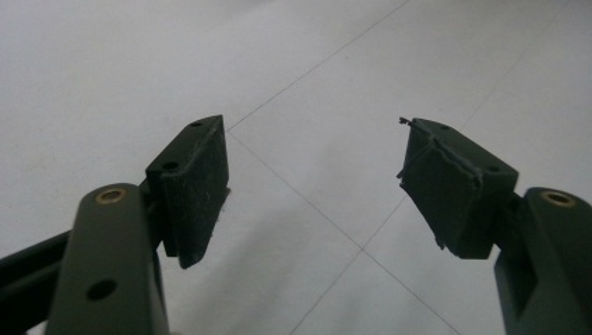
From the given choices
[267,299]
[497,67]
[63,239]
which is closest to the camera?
[63,239]

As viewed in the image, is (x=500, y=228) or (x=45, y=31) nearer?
(x=500, y=228)

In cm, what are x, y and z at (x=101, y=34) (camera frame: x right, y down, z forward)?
(-13.2, -9.0, 20.3)

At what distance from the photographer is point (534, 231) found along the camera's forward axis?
6.2 cm

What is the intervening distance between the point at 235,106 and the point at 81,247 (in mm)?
126

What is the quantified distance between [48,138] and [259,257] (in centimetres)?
13.0

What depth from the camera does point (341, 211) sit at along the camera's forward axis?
14.5 centimetres

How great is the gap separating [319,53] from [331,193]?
10.2cm

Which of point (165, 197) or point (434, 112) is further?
point (434, 112)

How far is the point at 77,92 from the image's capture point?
0.176m

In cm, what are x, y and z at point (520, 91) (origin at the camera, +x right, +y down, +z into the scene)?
(14.2, -4.8, 19.1)

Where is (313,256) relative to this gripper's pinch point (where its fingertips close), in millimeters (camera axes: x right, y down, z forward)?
(3, 44, 26)

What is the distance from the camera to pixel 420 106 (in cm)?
18.0

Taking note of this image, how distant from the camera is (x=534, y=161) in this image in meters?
0.164

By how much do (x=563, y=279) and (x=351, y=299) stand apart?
3.35 inches

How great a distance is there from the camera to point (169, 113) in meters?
0.170

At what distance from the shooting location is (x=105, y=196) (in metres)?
0.077

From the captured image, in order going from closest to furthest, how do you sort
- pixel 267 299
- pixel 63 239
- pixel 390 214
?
pixel 63 239 → pixel 267 299 → pixel 390 214

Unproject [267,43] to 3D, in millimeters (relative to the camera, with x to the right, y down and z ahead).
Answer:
(-19, -84, 204)

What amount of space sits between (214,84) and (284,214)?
0.094m

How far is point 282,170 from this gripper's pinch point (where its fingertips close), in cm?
4.9

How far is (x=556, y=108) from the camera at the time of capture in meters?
0.185

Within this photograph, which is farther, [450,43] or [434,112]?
[450,43]

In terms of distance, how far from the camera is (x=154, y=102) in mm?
174

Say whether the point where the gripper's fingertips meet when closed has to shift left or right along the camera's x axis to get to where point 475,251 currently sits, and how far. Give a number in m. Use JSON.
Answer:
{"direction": "right", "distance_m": 0.044}

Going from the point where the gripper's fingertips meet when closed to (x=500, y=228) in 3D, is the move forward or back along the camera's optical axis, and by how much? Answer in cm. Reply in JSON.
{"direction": "back", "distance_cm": 3.3}
